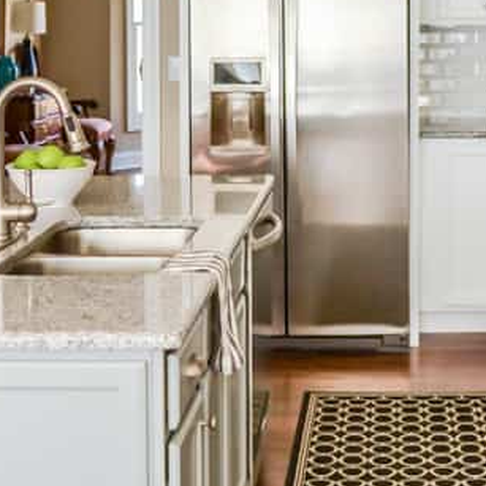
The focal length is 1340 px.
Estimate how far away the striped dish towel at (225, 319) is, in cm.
278.1
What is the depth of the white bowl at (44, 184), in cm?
339.5
